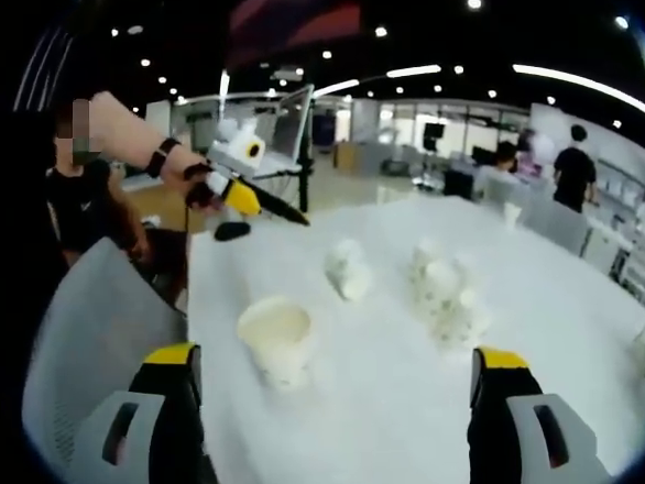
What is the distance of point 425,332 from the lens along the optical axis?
0.30m

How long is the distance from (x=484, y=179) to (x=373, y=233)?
1.77 meters

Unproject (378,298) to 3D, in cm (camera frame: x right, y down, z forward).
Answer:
(9.3, 9.5, 37.6)

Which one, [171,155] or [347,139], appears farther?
[347,139]

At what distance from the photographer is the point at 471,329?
0.745ft

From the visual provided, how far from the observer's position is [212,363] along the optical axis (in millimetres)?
247

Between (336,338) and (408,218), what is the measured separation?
1.798ft

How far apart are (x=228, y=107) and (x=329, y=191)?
368.9 cm

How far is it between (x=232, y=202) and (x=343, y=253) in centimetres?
19.2

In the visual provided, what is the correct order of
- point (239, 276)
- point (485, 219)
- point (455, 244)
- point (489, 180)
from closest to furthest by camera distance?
point (239, 276) → point (455, 244) → point (485, 219) → point (489, 180)

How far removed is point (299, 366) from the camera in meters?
0.21

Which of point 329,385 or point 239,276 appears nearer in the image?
point 329,385

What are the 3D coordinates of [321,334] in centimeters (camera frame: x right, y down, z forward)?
(-0.2, 12.8, 30.5)

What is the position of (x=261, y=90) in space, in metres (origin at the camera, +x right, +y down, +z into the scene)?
(-1.581, -3.805, 4.842)

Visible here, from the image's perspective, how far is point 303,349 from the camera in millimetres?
198

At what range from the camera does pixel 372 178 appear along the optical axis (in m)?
5.03

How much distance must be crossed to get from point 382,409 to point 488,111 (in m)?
5.88

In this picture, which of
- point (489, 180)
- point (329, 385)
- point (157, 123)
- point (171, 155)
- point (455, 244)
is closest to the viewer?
point (329, 385)

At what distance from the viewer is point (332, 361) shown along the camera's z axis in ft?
0.87

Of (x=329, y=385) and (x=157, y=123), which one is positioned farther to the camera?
(x=157, y=123)

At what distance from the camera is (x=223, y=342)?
280 millimetres

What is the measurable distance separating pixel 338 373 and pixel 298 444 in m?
0.10

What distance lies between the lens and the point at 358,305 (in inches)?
14.22
